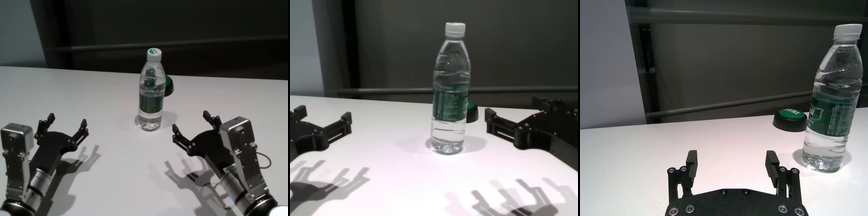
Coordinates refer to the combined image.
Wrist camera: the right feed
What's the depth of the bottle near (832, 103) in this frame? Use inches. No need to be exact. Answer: about 10 in
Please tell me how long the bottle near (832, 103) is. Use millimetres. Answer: about 228 mm
